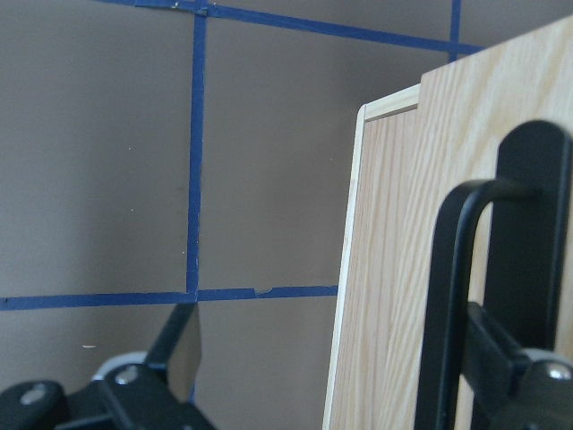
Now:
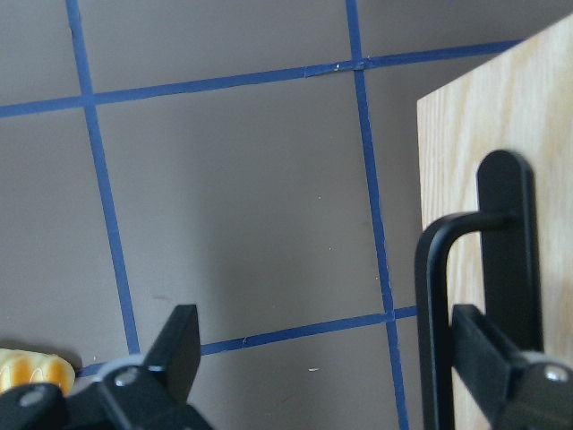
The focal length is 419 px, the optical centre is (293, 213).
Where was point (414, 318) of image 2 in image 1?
[222, 303]
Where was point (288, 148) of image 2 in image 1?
[100, 83]
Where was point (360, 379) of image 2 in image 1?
hidden
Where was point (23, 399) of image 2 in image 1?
on the gripper
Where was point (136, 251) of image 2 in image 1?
out of view
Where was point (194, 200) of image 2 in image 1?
out of view
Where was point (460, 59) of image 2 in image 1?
[314, 34]
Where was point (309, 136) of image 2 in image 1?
[128, 76]
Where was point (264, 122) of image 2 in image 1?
[74, 46]
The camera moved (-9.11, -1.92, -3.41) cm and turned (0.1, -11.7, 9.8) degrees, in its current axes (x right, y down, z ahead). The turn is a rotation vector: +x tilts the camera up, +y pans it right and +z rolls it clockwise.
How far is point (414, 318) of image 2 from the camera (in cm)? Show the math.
Match in image 1: (222, 303)
Lens distortion: small
Corrected for the turn = (222, 303) rotated by (-0.1, 11.7, -9.8) degrees = (324, 306)
Shift in x = 324 - 414 = -90 px
Pixels from centre = 324 - 293 = 31 px
Depth = (focal length · move right - pixels from centre · move ahead) / shift = (419 · (-9.11) - 31 · (-3.41)) / (-90) = (-3817.09 - (-105.71)) / (-90) = -3711.38 / (-90) = 41.2 cm
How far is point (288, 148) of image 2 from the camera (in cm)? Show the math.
Match in image 1: (100, 83)
Lens distortion: small
Corrected for the turn = (100, 83) rotated by (-0.1, 11.7, -9.8) degrees = (178, 118)
Shift in x = 178 - 288 = -110 px
Pixels from centre = 178 - 293 = -115 px
Depth = (focal length · move right - pixels from centre · move ahead) / shift = (419 · (-9.11) - (-115) · (-3.41)) / (-110) = (-3817.09 - 392.15) / (-110) = -4209.24 / (-110) = 38.3 cm
